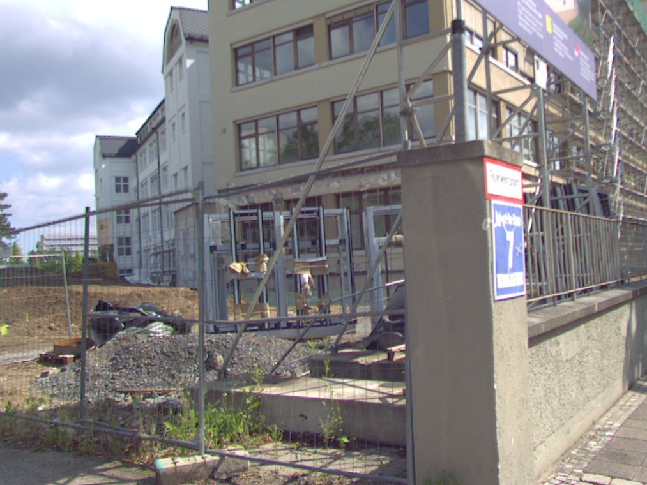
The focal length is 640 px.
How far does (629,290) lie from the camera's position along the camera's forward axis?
254 inches

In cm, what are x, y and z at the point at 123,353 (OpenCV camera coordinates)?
(-312, 169, 1001)

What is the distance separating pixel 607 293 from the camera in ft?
19.6

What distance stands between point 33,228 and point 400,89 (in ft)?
12.6

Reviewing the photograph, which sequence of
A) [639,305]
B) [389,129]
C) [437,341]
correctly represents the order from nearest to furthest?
[639,305] → [437,341] → [389,129]

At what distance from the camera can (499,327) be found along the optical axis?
836 cm

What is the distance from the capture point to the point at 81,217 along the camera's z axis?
5.75m

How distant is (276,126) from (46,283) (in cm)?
1231

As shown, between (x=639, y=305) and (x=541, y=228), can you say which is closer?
(x=639, y=305)

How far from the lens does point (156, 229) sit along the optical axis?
241 feet

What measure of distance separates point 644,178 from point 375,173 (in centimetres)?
3934

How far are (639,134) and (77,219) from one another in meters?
60.5

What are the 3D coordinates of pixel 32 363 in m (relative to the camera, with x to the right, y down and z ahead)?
(-5.70, 2.31, 12.64)

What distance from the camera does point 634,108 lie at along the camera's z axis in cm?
5535

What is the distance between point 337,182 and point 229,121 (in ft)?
24.1

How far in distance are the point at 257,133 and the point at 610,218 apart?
85.8ft

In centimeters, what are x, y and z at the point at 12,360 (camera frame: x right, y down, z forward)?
(-656, 241, 1357)

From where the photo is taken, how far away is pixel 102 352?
32.7ft

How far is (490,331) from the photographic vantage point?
27.8ft

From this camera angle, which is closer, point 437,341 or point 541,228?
point 437,341

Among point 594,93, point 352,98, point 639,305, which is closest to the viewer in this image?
point 352,98

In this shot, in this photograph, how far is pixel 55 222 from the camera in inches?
235

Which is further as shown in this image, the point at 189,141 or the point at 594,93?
the point at 189,141
